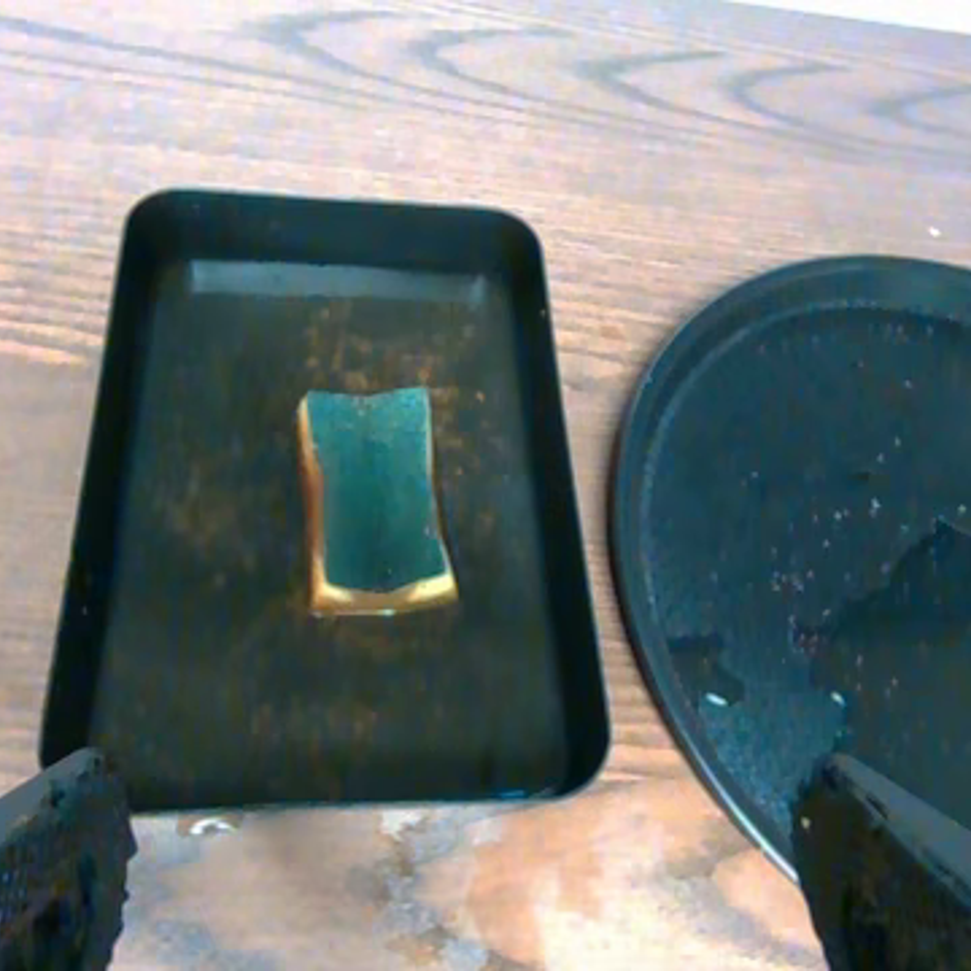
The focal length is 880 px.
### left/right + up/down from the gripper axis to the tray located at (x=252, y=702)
77 millimeters to the left, 140 millimeters down

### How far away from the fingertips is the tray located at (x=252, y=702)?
approx. 242 millimeters

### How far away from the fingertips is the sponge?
approx. 238 millimeters

